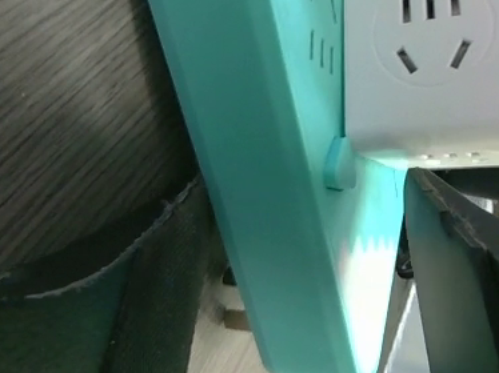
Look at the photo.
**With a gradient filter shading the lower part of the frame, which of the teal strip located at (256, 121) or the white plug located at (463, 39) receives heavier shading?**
the teal strip

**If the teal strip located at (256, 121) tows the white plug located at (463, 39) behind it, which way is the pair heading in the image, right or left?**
left

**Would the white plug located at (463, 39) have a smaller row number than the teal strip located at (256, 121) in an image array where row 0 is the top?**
yes

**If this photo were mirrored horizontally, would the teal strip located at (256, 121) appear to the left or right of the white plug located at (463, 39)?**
right

